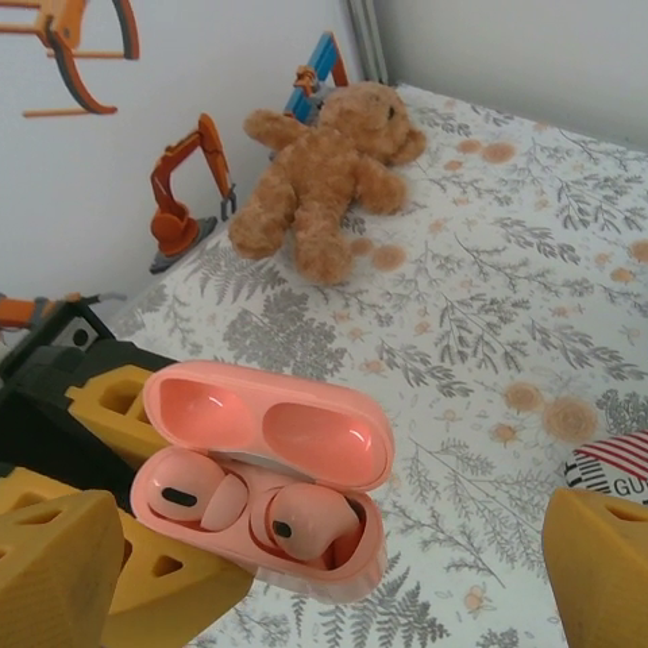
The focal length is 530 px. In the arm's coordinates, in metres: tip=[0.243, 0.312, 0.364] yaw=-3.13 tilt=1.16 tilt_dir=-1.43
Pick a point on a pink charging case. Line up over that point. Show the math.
Pink charging case: pixel (278, 431)
Spot straight below the gripper: (361, 550)
Gap right in the image ≈ -0.015 m
Gap up in the image ≈ 0.023 m
Image right, in the arm's axes = (cos(yaw), sin(yaw)) = (cos(-3.13), sin(-3.13)) = (-1.000, -0.012)
Image up, in the arm's axes = (-sin(yaw), cos(yaw)) = (0.012, -1.000)
Move = gap right × image right + gap up × image up = -0.015 × (-1.000, -0.012) + 0.023 × (0.012, -1.000) = (0.015, -0.023) m
Target = tip + move = (0.243, 0.312) + (0.015, -0.023) = (0.258, 0.289) m
Distance to move = √(0.015² + (-0.023)²) = 0.027 m
Already lined up (within 0.02 m)? 0.027 ≥ 0.02, so no
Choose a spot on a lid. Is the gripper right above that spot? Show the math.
Lid: pixel (323, 431)
Spot straight below the gripper: (361, 550)
Gap right in the image ≈ -0.005 m
Gap up in the image ≈ 0.021 m
Image right, in the arm's axes = (cos(yaw), sin(yaw)) = (cos(-3.13), sin(-3.13)) = (-1.000, -0.012)
Image up, in the arm's axes = (-sin(yaw), cos(yaw)) = (0.012, -1.000)
Move = gap right × image right + gap up × image up = -0.005 × (-1.000, -0.012) + 0.021 × (0.012, -1.000) = (0.005, -0.021) m
Target = tip + move = (0.243, 0.312) + (0.005, -0.021) = (0.248, 0.291) m
Distance to move = √(0.005² + (-0.021)²) = 0.022 m
Lined up (within 0.02 m)? 0.022 ≥ 0.02, so no
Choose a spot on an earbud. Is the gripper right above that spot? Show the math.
Earbud: pixel (191, 489)
Spot straight below the gripper: (361, 550)
Gap right in the image ≈ -0.035 m
Gap up in the image ≈ 0.012 m
Image right, in the arm's axes = (cos(yaw), sin(yaw)) = (cos(-3.13), sin(-3.13)) = (-1.000, -0.012)
Image up, in the arm's axes = (-sin(yaw), cos(yaw)) = (0.012, -1.000)
Move = gap right × image right + gap up × image up = -0.035 × (-1.000, -0.012) + 0.012 × (0.012, -1.000) = (0.035, -0.012) m
Target = tip + move = (0.243, 0.312) + (0.035, -0.012) = (0.278, 0.300) m
Distance to move = √(0.035² + (-0.012)²) = 0.037 m
Lined up (within 0.02 m)? 0.037 ≥ 0.02, so no
